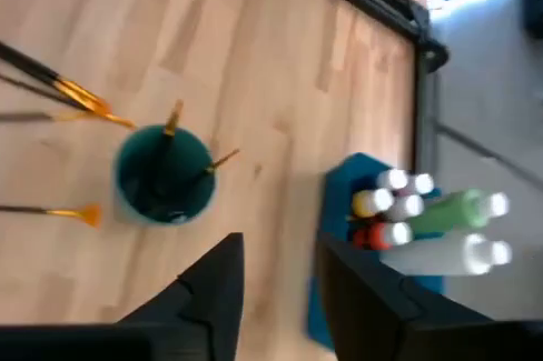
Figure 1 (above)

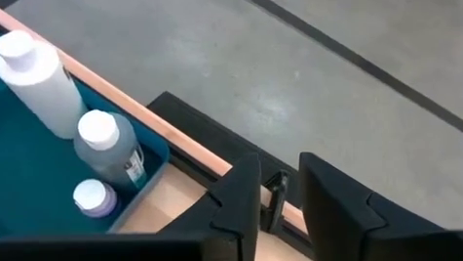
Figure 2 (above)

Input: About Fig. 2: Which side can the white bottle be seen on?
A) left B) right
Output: A
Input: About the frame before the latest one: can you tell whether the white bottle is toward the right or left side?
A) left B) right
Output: B
